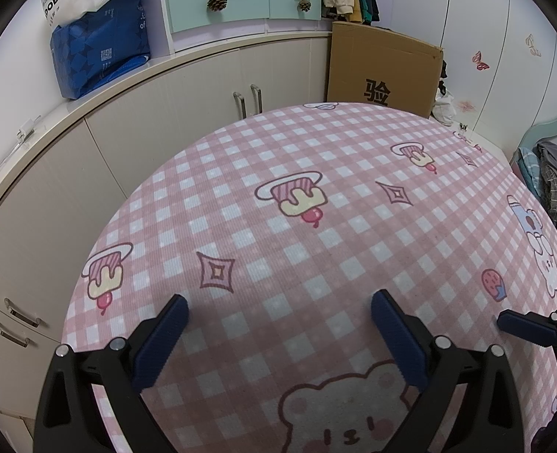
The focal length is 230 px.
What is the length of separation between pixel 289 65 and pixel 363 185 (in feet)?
2.08

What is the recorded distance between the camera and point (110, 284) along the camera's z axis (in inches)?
4.67

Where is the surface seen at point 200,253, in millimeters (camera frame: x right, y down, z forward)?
(-48, 17, 134)

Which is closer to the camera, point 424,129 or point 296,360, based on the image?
point 296,360

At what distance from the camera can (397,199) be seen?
0.523ft

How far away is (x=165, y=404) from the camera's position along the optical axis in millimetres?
78

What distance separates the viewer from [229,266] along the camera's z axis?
128 millimetres

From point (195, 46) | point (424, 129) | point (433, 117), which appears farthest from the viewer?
point (433, 117)

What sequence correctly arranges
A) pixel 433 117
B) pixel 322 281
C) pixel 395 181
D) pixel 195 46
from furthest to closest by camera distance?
1. pixel 433 117
2. pixel 195 46
3. pixel 395 181
4. pixel 322 281

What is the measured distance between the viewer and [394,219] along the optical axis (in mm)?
148

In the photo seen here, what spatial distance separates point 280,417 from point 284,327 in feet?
0.15

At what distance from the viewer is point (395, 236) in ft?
0.46

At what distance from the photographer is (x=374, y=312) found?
10.4 centimetres

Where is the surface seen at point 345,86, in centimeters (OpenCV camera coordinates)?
(27.5, -57.9, 78.5)

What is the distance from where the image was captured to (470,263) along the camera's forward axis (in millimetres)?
123

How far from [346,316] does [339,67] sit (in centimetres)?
94.9

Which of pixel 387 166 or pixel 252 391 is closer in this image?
pixel 252 391

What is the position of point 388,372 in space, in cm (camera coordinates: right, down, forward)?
(5.6, 7.3, 8.8)

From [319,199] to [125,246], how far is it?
145mm

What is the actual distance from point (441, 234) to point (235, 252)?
5.81 inches

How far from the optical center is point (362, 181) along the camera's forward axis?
17.2 cm

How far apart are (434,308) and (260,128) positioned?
22.2 centimetres
